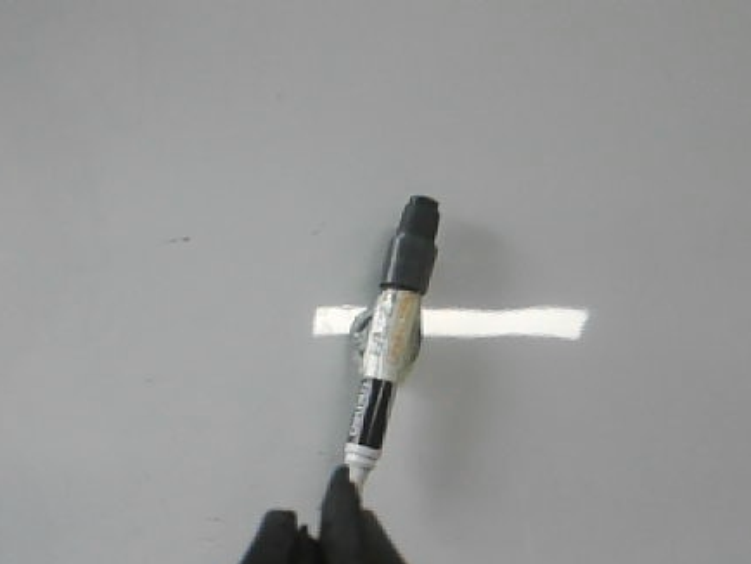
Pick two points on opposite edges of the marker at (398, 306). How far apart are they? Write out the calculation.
Real size ≈ 12.1 cm
Opposite edges: (362, 484), (421, 196)
Apparent size = √((421 − 362)² + (484 − 196)²) = 294 px
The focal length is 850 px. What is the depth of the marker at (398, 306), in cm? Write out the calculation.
Distance from the camera = focal length × real size / apparent size = 850 × 12.1 / 294 = 35.0 cm
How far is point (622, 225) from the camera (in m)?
0.378
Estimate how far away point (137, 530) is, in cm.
36.1
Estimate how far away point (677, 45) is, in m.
0.382
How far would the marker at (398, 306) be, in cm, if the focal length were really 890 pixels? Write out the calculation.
Distance from the camera = focal length × real size / apparent size = 890 × 12.1 / 294 = 36.6 cm
